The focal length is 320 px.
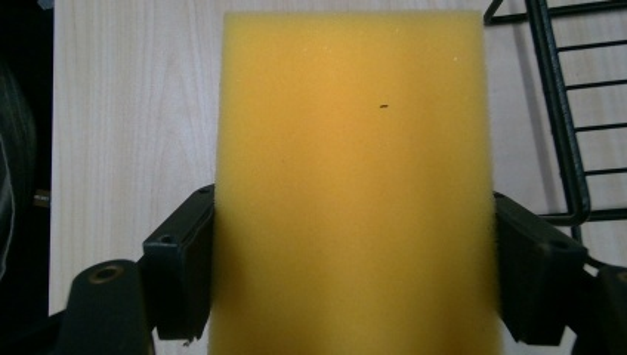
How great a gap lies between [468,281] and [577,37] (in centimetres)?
17.2

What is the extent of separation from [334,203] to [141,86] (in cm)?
15.9

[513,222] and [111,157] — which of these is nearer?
[513,222]

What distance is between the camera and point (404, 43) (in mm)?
72

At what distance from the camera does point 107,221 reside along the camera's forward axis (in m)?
0.168

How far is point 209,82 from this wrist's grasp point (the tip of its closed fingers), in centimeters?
11.0

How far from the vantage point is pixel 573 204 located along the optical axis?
0.117 m

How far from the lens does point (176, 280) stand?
0.199ft

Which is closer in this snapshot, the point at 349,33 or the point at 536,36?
the point at 349,33

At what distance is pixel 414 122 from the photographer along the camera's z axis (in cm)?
7.0

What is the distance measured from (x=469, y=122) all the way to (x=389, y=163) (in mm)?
20

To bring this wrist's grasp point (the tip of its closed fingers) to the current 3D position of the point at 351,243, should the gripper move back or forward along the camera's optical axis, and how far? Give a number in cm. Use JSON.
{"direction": "back", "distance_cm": 4.5}

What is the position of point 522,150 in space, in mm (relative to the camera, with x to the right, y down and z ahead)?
(105, -14, 160)

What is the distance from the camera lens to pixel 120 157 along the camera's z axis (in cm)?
17.3

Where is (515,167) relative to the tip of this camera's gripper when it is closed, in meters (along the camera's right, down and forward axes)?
(0.092, -0.013, 0.046)

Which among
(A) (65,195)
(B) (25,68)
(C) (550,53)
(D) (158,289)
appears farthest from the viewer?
(B) (25,68)

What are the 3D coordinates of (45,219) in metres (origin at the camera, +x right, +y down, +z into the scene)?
(-0.233, 0.036, 0.278)

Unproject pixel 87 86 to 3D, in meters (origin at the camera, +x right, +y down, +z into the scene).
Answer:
(-0.126, -0.052, 0.179)

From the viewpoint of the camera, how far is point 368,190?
6.8cm

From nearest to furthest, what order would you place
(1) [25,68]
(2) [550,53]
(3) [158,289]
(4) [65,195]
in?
(3) [158,289] < (2) [550,53] < (4) [65,195] < (1) [25,68]

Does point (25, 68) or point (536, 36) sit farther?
point (25, 68)

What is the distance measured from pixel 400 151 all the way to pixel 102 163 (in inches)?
6.63

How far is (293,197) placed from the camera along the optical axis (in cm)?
6.9

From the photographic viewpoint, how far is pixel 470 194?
0.225 ft

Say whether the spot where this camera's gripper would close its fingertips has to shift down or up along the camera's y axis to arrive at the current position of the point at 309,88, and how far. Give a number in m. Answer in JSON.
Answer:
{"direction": "up", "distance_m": 0.028}

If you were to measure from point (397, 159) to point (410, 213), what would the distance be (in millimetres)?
12
